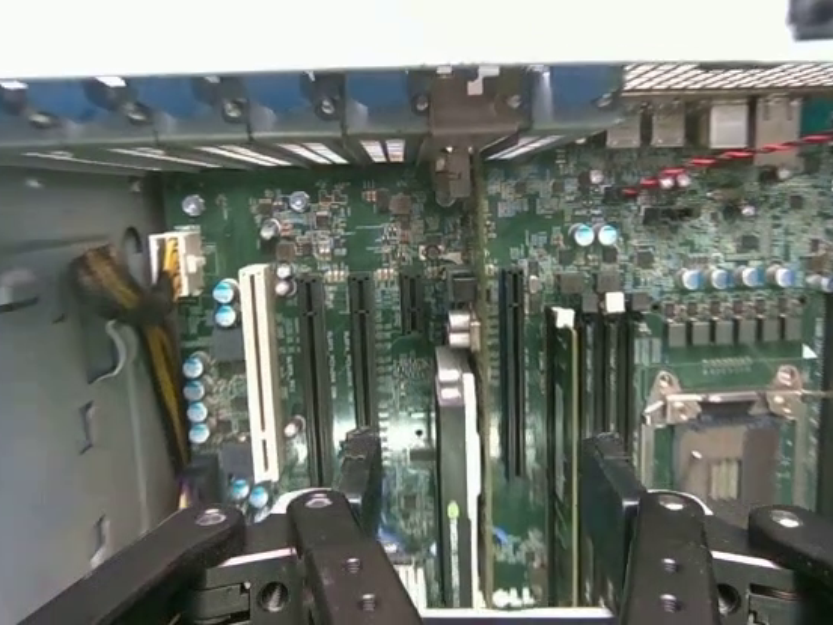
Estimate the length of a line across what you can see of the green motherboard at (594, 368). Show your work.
Physical size: about 26.8 cm
Edge pixels: (200, 405), (821, 347)
Size in pixels = sqrt((821 - 200)^2 + (405 - 347)^2) = 624 px
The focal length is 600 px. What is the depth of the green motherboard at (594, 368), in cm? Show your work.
Distance = focal length * physical size / size in pixels = 600 * 26.8 / 624 = 25.8 cm
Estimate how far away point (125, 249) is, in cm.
21.4
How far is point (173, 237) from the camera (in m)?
0.214
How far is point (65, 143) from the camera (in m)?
0.127
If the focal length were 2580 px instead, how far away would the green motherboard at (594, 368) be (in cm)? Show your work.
Distance = focal length * physical size / size in pixels = 2580 * 26.8 / 624 = 110.8 cm
